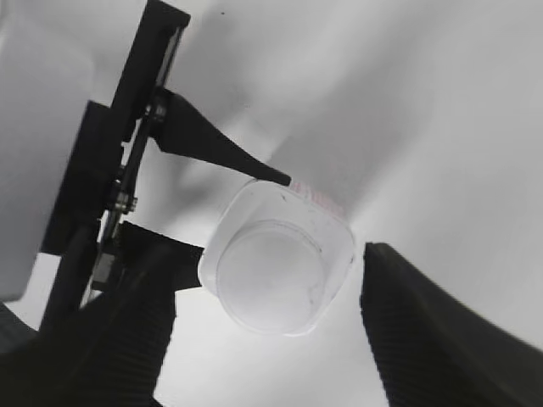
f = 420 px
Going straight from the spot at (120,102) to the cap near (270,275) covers 9.0 centimetres.
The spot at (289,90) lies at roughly 26.8 centimetres from the camera.
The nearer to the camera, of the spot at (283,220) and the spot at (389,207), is the spot at (283,220).
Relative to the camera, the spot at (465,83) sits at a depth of 25.5 centimetres.
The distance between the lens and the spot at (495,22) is 24.9 centimetres.
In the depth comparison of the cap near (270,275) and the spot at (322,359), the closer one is the cap near (270,275).
